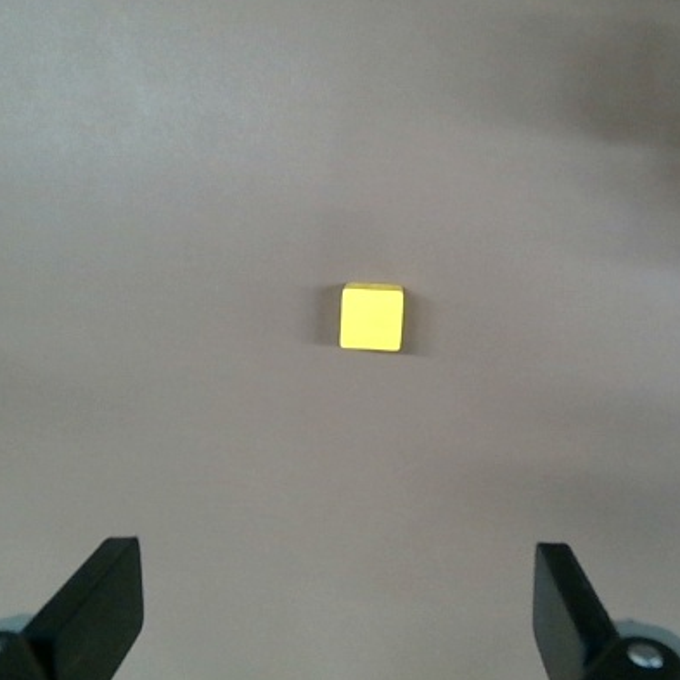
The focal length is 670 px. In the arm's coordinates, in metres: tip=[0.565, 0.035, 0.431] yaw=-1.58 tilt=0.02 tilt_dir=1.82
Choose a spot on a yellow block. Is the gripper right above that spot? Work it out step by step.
Yellow block: pixel (371, 305)
Where the gripper would land: (378, 332)
Gap right in the picture: about -0.005 m
Gap up in the picture: about 0.022 m
Picture right, in the arm's axes = (cos(yaw), sin(yaw)) = (cos(-1.58), sin(-1.58)) = (-0.009, -1.000)
Picture up, in the arm's axes = (-sin(yaw), cos(yaw)) = (1.000, -0.009)
Move = gap right * picture right + gap up * picture up = -0.005 * (-0.009, -1.000) + 0.022 * (1.000, -0.009) = (0.022, 0.005) m
Goal = tip + move = (0.565, 0.035) + (0.022, 0.005) = (0.587, 0.040) m
Distance to move = sqrt(0.022^2 + 0.005^2) = 0.023 m
Lined up (within 0.02 m)? 0.023 >= 0.02, so no
